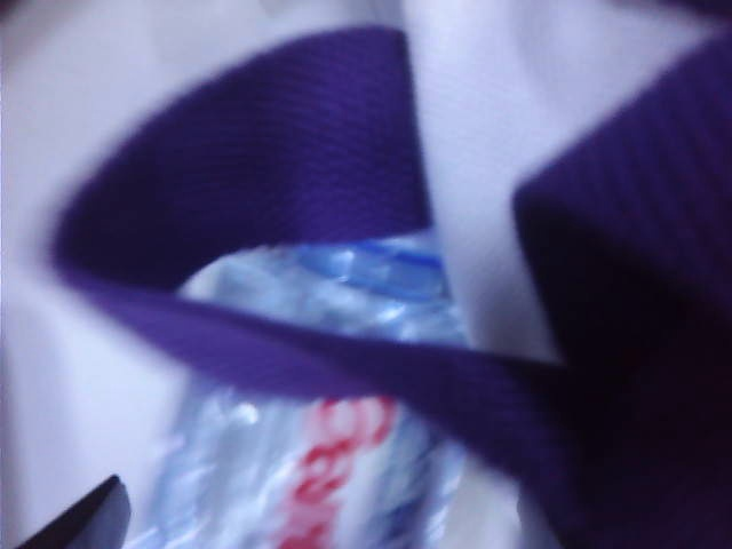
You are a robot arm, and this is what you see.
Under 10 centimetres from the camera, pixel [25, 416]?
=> No.
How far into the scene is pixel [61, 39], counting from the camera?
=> About 16.2 centimetres.
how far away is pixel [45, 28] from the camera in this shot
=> About 16.4 centimetres.
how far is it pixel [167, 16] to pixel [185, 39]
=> About 1.0 centimetres.
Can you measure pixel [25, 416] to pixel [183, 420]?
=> About 6.2 centimetres.
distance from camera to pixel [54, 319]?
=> About 16.4 centimetres.
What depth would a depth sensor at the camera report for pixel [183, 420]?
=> About 14.9 centimetres.
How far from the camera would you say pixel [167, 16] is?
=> About 15.0 centimetres.
